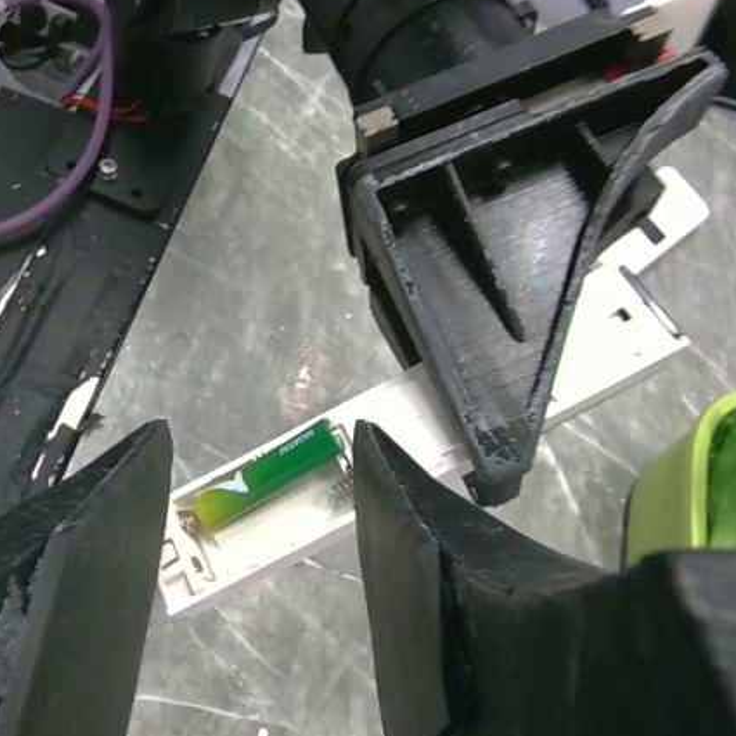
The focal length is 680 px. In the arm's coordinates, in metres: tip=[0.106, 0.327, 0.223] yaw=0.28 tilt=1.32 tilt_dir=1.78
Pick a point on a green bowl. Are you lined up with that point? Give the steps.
Green bowl: pixel (669, 508)
Going straight down, the gripper lands at: (227, 478)
Gap right in the picture ≈ 0.270 m
Gap up in the picture ≈ 0.037 m (measured parallel to the ground, though from here the point appears below the landing spot)
Picture right, in the arm's axes = (cos(yaw), sin(yaw)) = (cos(0.28), sin(0.28)) = (0.961, 0.276)
Picture up, in the arm's axes = (-sin(yaw), cos(yaw)) = (-0.276, 0.961)
Move = gap right * picture right + gap up * picture up = 0.270 * (0.961, 0.276) + 0.037 * (-0.276, 0.961) = (0.249, 0.110) m
New position = tip + move = (0.106, 0.327) + (0.249, 0.110) = (0.355, 0.437) m
Length of the move = sqrt(0.249^2 + 0.110^2) = 0.272 m
Lined up (within 0.02 m)? 0.272 >= 0.02, so no
